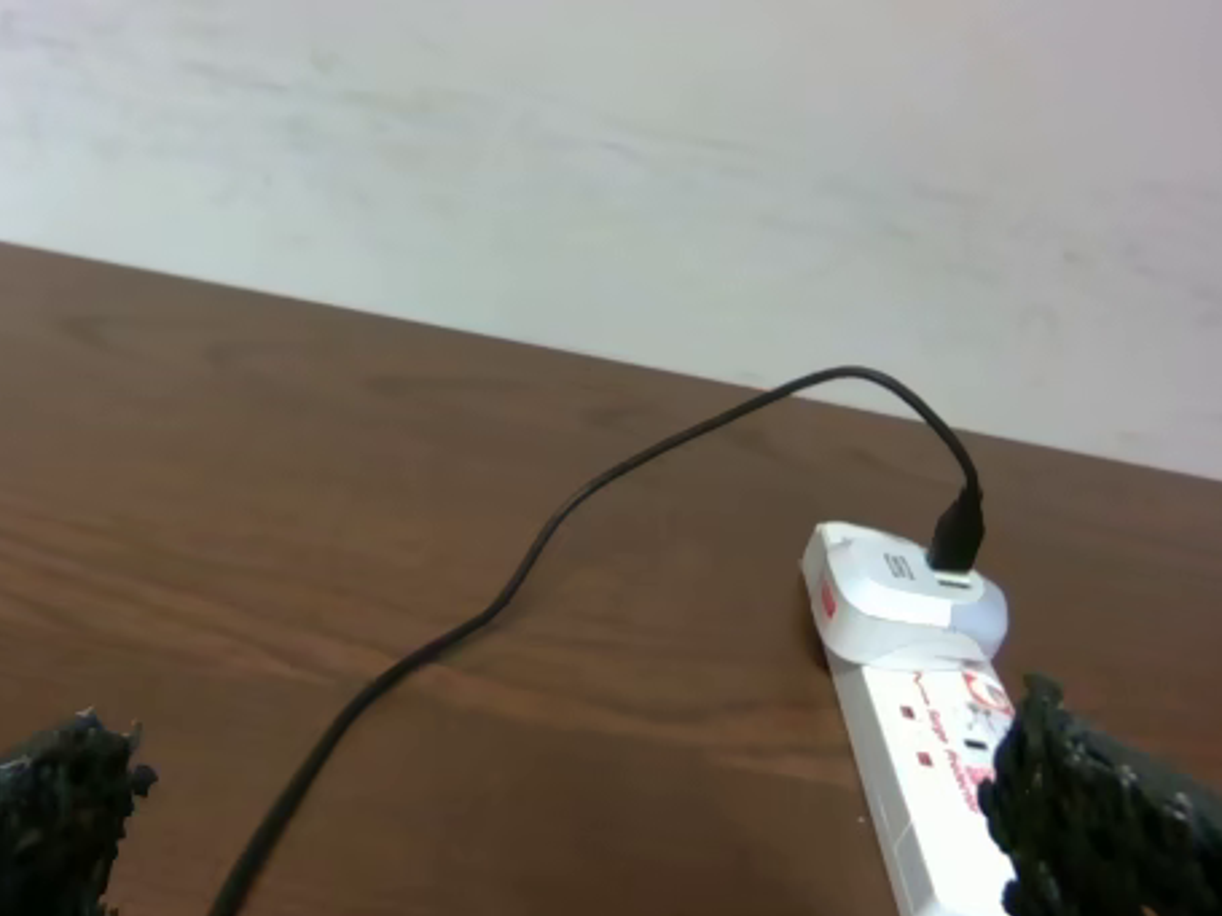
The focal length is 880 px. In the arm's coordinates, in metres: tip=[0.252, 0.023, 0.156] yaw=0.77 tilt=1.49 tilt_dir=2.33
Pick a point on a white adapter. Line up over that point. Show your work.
White adapter: pixel (909, 619)
Spot straight below the gripper: below the picture
Error right in the picture ≈ 0.155 m
Error up in the picture ≈ 0.196 m
Picture right, in the arm's axes = (cos(yaw), sin(yaw)) = (cos(0.77), sin(0.77)) = (0.718, 0.696)
Picture up, in the arm's axes = (-sin(yaw), cos(yaw)) = (-0.696, 0.718)
Move = error right * picture right + error up * picture up = 0.155 * (0.718, 0.696) + 0.196 * (-0.696, 0.718) = (-0.025, 0.249) m
New position = tip + move = (0.252, 0.023) + (-0.025, 0.249) = (0.227, 0.272) m
Length of the move = sqrt((-0.025)^2 + 0.249^2) = 0.250 m
Lined up before the move (within 0.02 m)? 0.250 >= 0.02, so no
